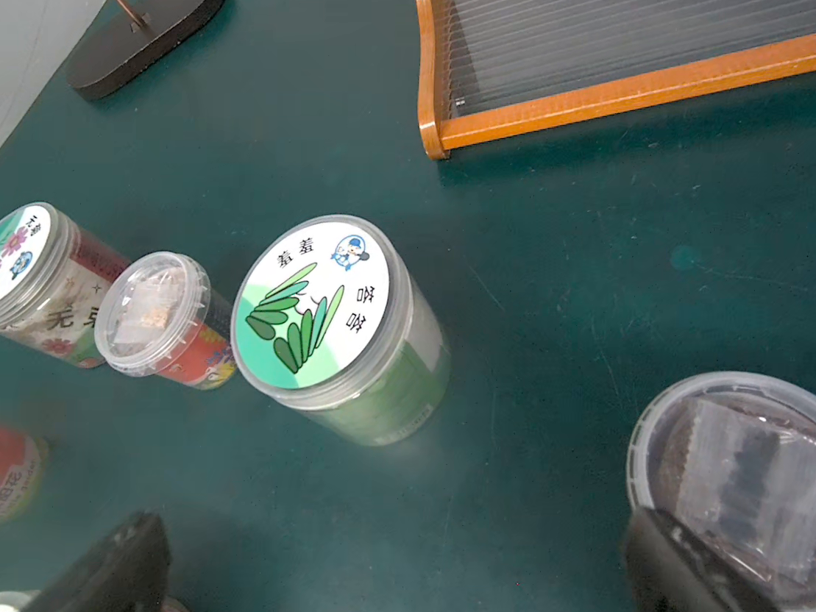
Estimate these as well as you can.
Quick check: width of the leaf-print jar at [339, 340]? 3.0 in
